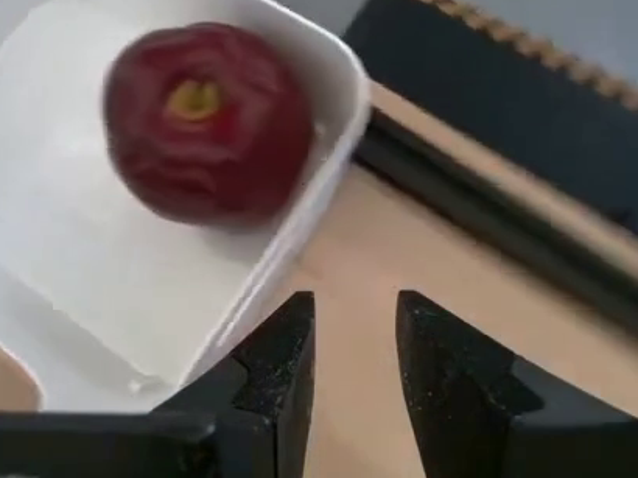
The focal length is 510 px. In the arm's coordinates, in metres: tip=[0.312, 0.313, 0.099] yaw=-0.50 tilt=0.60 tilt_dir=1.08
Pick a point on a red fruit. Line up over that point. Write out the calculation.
Red fruit: pixel (210, 123)
Where the gripper would land: (332, 330)
Error right in the image ≈ -0.038 m
Error up in the image ≈ 0.057 m
Image right, in the arm's axes = (cos(yaw), sin(yaw)) = (cos(-0.50), sin(-0.50)) = (0.878, -0.479)
Image up, in the arm's axes = (-sin(yaw), cos(yaw)) = (0.479, 0.878)
Move = error right × image right + error up × image up = -0.038 × (0.878, -0.479) + 0.057 × (0.479, 0.878) = (-0.006, 0.068) m
New position = tip + move = (0.312, 0.313) + (-0.006, 0.068) = (0.306, 0.381) m
Length of the move = √((-0.006)² + 0.068²) = 0.068 m
Lined up to begin with (within 0.02 m)? 0.068 ≥ 0.02, so no
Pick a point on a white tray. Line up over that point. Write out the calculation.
White tray: pixel (39, 232)
Where the gripper would land: (332, 330)
Error right in the image ≈ -0.133 m
Error up in the image ≈ 0.043 m
Image right, in the arm's axes = (cos(yaw), sin(yaw)) = (cos(-0.50), sin(-0.50)) = (0.878, -0.479)
Image up, in the arm's axes = (-sin(yaw), cos(yaw)) = (0.479, 0.878)
Move = error right × image right + error up × image up = -0.133 × (0.878, -0.479) + 0.043 × (0.479, 0.878) = (-0.096, 0.101) m
New position = tip + move = (0.312, 0.313) + (-0.096, 0.101) = (0.216, 0.414) m
Length of the move = √((-0.096)² + 0.101²) = 0.139 m
Lined up to begin with (within 0.02 m)? 0.139 ≥ 0.02, so no
